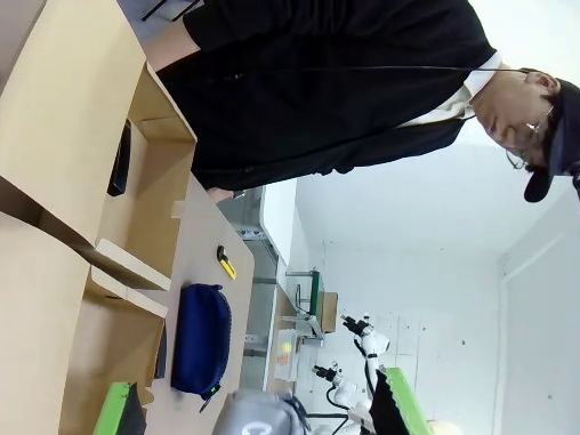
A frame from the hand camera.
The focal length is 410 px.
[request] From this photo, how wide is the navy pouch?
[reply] A gripper closing on the navy pouch needs an opening of about 10.9 centimetres.
